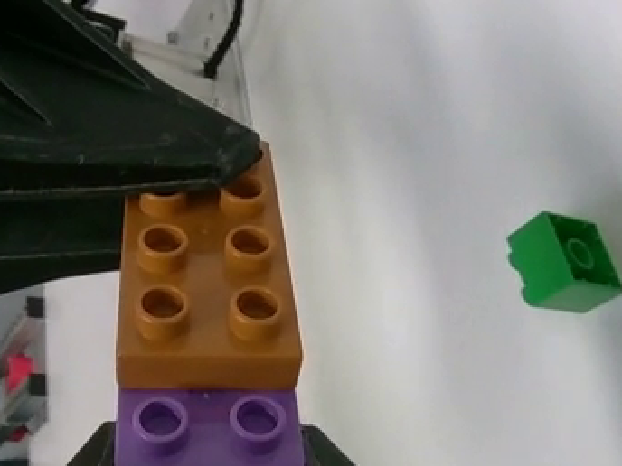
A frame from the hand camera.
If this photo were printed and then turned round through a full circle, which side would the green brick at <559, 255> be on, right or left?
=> right
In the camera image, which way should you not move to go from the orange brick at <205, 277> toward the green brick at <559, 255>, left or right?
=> left
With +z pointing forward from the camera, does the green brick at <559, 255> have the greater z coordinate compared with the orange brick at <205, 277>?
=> yes
